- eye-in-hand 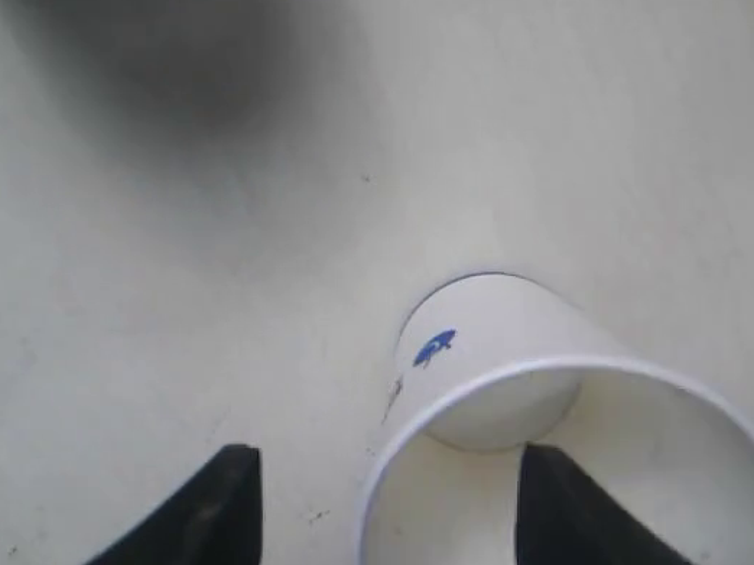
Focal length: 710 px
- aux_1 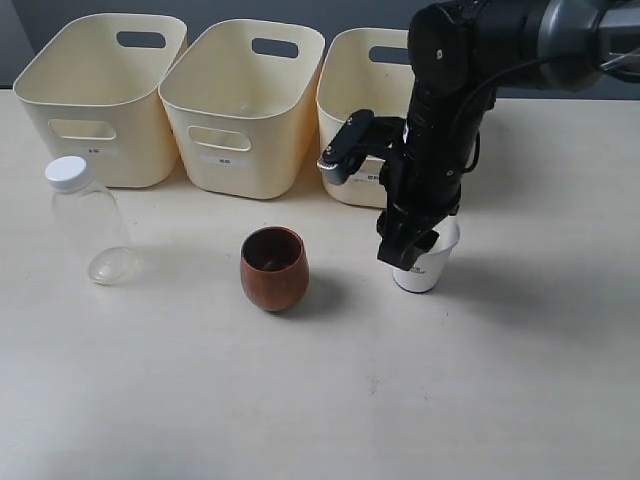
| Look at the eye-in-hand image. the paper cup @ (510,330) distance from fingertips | 3.7 cm |
